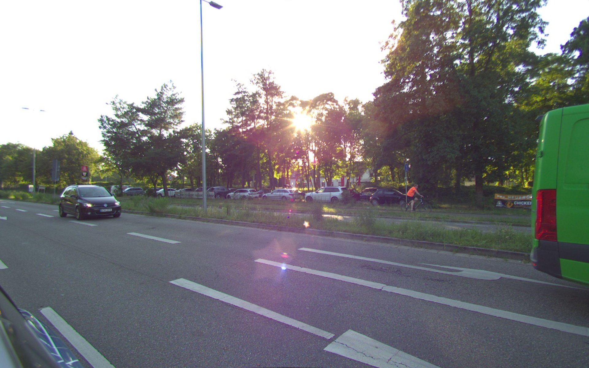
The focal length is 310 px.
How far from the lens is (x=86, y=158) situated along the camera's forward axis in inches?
2709

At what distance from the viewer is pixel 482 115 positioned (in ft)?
63.1

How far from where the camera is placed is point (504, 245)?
21.2 ft

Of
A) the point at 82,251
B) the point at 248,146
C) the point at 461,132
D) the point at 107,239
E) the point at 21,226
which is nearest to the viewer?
the point at 82,251

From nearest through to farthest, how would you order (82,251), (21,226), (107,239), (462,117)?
(82,251)
(107,239)
(21,226)
(462,117)

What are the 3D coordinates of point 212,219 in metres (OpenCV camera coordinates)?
(-3.16, 1.45, 12.52)

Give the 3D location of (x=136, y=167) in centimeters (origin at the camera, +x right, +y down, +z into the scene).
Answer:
(-1827, -183, 3644)

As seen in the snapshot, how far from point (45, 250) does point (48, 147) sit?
8356 centimetres

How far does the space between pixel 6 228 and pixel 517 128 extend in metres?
27.4

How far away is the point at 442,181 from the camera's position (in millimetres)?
22810

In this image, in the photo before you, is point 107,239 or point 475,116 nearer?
point 107,239

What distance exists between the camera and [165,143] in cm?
3925

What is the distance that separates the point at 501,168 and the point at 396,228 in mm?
16718

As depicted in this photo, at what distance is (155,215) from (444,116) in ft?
67.4

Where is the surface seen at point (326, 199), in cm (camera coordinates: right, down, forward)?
(371, 164, 3068)

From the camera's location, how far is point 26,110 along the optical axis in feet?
113

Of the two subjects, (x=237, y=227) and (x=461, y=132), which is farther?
(x=461, y=132)

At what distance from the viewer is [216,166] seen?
196ft

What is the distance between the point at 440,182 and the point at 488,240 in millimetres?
17442

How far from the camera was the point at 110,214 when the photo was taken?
48.4 ft

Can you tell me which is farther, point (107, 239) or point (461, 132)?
point (461, 132)

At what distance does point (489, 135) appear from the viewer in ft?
67.1

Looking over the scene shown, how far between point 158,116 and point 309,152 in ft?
68.7
